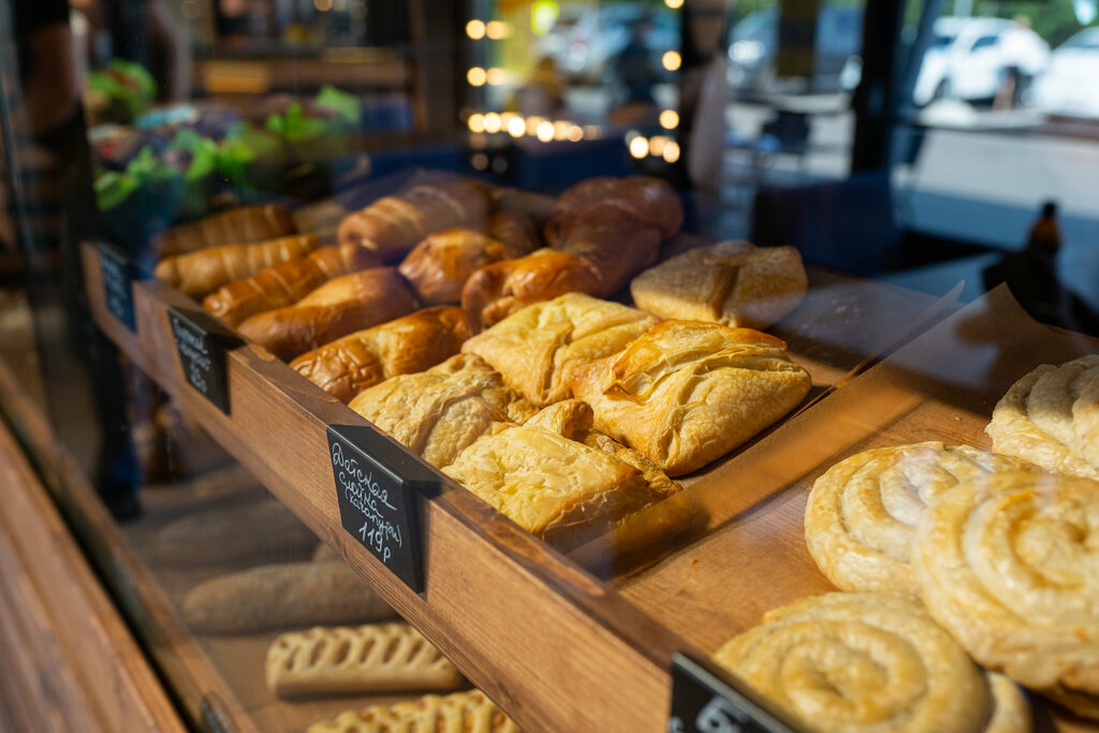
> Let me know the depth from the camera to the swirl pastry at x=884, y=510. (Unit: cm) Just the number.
51.1
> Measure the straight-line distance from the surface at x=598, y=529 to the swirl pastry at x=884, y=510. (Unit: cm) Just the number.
13.7
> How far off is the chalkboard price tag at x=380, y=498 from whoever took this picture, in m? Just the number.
0.576
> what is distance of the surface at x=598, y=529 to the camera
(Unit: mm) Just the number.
554
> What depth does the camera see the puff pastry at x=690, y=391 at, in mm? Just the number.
631
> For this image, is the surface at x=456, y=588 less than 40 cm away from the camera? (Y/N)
N.
